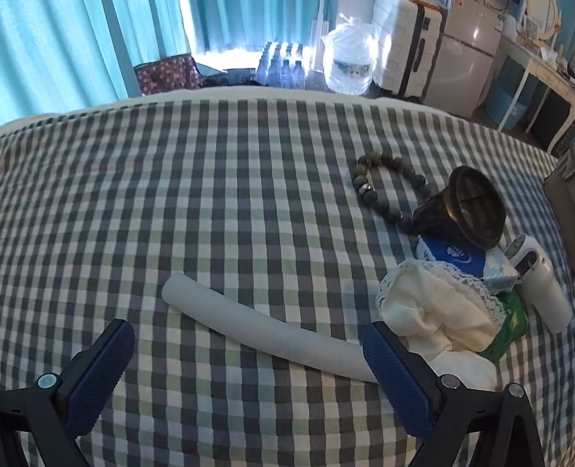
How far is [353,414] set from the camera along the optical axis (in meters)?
0.136

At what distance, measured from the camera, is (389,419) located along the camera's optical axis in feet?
0.443

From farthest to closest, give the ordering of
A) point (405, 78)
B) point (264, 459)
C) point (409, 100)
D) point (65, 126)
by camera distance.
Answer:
1. point (409, 100)
2. point (405, 78)
3. point (65, 126)
4. point (264, 459)

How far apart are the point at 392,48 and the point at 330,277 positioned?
4.835ft

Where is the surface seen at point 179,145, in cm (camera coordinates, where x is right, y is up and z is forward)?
(-9.4, 8.0, 22.8)

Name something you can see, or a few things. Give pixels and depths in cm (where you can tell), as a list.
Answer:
- dark round lidded cup (470,214): 16.5 cm
- teal curtain (55,25)
- green-grey-white checked bed sheet (168,204): 19.7 cm
- long white foam tube (258,330): 15.5 cm

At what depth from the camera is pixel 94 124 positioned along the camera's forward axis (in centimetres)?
22.9

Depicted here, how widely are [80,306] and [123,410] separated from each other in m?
0.081

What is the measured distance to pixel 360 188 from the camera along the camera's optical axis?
213mm

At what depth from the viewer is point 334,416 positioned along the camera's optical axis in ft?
0.444

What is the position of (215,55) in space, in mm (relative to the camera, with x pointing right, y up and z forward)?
(-438, 1219, 1566)

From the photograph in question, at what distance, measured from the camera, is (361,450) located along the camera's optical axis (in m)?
0.124

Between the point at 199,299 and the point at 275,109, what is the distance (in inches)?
7.30

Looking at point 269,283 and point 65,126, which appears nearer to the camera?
point 269,283

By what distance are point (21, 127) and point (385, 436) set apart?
51.1 cm

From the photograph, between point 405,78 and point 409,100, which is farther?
point 409,100

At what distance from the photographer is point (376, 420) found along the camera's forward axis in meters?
0.135

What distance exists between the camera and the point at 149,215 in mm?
192
